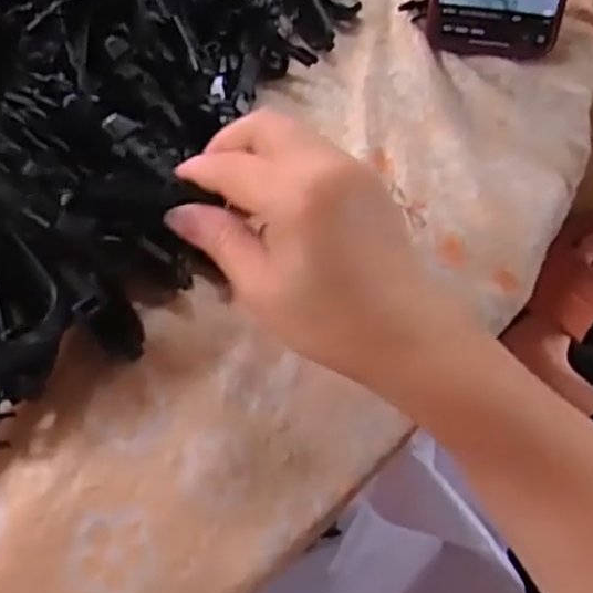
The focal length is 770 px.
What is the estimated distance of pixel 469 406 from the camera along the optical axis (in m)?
0.300

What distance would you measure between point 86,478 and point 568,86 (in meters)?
0.332

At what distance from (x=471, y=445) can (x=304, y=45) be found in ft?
0.804

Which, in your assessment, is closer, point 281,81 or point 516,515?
point 516,515

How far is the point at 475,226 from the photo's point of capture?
1.270 ft

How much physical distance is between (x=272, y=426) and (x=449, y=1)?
260 mm

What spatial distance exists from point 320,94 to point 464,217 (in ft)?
0.344

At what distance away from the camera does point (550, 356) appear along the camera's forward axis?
2.631 ft

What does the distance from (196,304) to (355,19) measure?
20.8 centimetres

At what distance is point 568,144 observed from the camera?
416 millimetres

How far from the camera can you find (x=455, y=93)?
43.1 centimetres

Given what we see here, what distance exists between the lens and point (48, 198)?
303 millimetres

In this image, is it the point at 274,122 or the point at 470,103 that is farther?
the point at 470,103

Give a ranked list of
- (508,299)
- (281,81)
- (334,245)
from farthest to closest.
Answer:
(281,81) → (508,299) → (334,245)

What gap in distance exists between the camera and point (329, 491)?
0.322m

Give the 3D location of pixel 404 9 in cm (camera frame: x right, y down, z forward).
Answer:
(6.4, -17.0, 44.8)

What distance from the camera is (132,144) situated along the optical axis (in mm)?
313

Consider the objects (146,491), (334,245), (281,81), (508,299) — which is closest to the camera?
(334,245)

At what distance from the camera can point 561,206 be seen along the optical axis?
406mm

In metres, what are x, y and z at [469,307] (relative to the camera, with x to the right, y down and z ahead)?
(0.079, 0.004, 0.359)

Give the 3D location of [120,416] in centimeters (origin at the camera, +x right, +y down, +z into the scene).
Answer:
(-7.3, 4.9, 32.2)

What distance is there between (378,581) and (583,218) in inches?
17.33

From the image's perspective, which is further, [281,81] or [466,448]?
[281,81]
